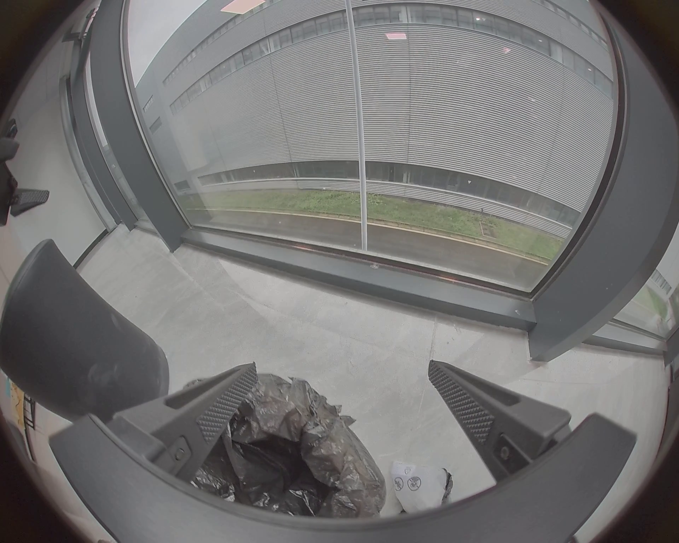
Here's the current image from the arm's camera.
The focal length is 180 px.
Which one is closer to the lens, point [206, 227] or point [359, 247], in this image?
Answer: Point [359, 247].
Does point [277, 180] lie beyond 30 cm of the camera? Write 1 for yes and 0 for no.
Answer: 1
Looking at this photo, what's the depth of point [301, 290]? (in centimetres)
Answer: Approx. 49.5 cm.
